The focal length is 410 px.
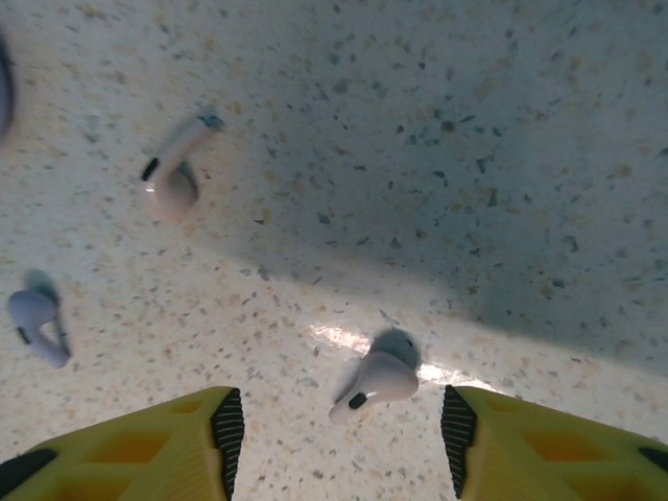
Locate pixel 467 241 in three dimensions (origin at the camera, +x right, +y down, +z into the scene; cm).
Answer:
(3.4, -0.3, 10.7)

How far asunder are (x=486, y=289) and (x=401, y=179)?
3.7 centimetres

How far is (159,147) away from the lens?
0.124m

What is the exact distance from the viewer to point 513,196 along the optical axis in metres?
0.101

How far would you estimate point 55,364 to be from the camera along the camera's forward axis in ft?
0.512

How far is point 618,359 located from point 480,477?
59 mm

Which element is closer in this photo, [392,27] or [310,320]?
[392,27]

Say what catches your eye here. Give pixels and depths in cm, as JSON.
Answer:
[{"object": "lilac earbud", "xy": [37, 318], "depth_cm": 14.7}]

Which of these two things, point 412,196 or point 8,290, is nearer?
point 412,196

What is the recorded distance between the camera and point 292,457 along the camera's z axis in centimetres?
14.2

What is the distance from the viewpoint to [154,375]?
0.493 ft

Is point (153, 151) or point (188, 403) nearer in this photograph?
point (188, 403)

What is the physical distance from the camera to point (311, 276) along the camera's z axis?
12.2 cm

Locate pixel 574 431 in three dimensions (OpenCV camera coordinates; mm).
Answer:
(40, 29, 67)

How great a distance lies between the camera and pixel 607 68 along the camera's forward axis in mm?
88

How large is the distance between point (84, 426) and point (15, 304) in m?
0.060

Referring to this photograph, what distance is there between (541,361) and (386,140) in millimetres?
72

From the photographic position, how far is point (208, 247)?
0.129m
